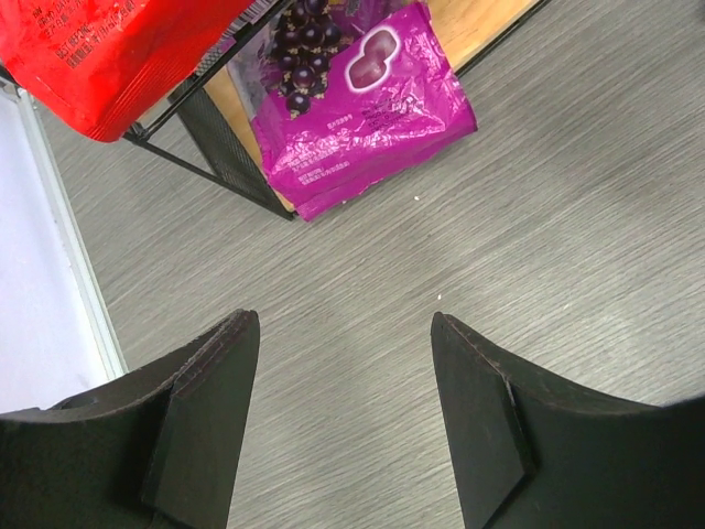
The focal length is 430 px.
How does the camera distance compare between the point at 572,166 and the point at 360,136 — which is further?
the point at 572,166

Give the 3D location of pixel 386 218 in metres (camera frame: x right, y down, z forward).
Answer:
(0.024, -0.035, 0.319)

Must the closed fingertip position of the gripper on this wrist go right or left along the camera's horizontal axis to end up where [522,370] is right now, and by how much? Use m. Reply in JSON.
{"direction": "right", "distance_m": 0.039}

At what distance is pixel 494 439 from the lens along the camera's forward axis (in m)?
0.09

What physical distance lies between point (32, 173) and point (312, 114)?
1.222 feet

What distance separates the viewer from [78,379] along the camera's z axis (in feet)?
1.31

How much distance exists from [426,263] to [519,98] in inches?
5.15

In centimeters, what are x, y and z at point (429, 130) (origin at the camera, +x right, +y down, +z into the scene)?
(4.4, -8.0, 25.4)

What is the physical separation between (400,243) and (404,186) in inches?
1.64

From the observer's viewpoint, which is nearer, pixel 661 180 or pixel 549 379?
pixel 549 379

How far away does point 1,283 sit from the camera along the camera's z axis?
389mm

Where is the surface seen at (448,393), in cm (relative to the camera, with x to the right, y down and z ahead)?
(2.7, 3.7, 12.4)

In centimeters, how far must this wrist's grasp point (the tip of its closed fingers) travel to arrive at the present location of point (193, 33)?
11.5

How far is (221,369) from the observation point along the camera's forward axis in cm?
10.6

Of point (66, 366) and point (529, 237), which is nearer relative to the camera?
point (529, 237)

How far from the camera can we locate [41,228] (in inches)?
17.20

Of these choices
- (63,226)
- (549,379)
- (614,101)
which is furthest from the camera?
(63,226)

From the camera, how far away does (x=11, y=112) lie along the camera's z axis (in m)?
0.49

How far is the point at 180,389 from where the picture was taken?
8.2cm

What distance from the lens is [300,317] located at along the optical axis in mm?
332

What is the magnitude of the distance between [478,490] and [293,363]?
24.6cm

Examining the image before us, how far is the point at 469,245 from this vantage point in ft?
0.97

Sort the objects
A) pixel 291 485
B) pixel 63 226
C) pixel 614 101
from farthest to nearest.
1. pixel 63 226
2. pixel 291 485
3. pixel 614 101

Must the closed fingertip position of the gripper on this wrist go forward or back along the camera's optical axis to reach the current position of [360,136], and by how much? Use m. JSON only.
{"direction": "forward", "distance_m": 0.107}

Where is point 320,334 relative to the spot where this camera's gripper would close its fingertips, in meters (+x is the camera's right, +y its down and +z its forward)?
(-0.022, 0.032, 0.176)

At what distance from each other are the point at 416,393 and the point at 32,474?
26.9 centimetres

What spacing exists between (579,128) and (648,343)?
142 mm
